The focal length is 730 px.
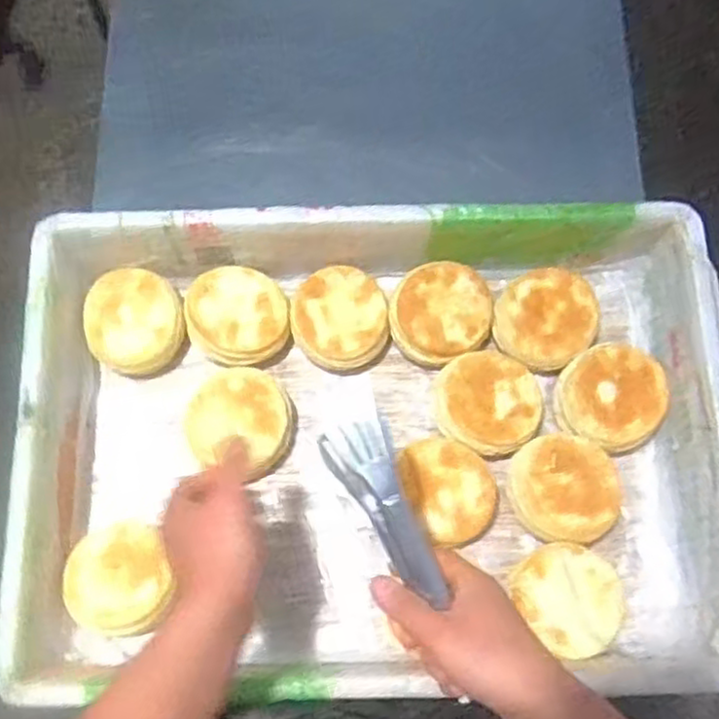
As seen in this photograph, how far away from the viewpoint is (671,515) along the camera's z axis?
678 mm

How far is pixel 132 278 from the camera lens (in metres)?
0.713

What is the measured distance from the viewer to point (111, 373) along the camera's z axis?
2.352 ft

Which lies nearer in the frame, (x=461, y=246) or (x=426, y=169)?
(x=461, y=246)

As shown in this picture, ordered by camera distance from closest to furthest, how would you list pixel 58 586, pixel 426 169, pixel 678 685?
pixel 678 685 → pixel 58 586 → pixel 426 169

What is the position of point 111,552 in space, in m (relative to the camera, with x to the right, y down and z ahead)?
(-0.216, 0.167, 0.617)

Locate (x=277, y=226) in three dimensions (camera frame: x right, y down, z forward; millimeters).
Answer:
(-74, -119, 662)

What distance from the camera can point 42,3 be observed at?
5.868 feet

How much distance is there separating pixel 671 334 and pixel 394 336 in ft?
0.832

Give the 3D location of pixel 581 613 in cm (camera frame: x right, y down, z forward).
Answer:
(19.1, 21.9, 62.6)

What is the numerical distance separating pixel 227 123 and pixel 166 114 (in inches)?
2.75

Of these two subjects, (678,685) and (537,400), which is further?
(537,400)

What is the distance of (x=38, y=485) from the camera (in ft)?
1.928

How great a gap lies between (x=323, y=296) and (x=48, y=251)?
252 millimetres

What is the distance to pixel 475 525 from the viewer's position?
0.655m

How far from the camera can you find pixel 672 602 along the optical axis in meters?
0.652

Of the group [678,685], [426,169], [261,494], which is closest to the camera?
[678,685]

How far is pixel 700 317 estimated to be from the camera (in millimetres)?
648

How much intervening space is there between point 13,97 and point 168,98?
1204mm

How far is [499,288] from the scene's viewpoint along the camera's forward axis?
2.493ft

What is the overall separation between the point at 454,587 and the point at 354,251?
336 millimetres

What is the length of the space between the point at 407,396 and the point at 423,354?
4.5 centimetres

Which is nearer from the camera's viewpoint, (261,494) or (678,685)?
(678,685)
